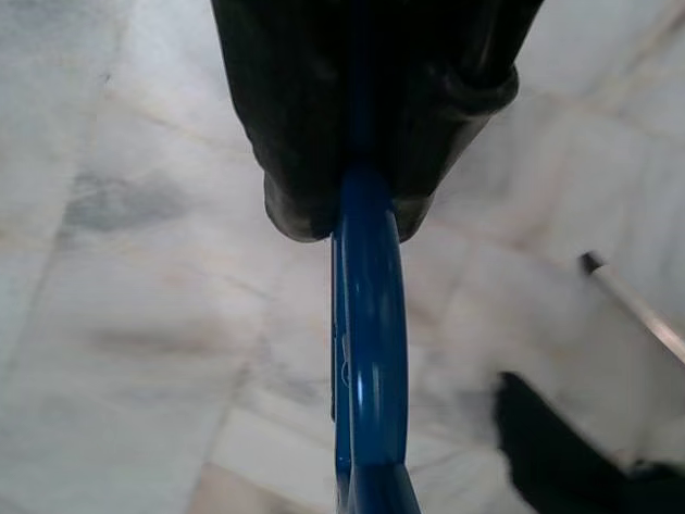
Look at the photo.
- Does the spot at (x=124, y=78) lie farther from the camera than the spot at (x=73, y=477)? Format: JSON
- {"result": false}
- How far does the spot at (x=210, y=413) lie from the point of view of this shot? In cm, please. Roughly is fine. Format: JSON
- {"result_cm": 72}
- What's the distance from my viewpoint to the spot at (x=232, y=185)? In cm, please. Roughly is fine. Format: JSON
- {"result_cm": 64}
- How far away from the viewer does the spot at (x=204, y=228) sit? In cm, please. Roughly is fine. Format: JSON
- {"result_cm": 65}
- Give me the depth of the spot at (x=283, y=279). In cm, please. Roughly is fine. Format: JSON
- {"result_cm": 68}
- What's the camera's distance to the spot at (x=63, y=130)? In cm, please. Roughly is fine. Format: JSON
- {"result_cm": 61}
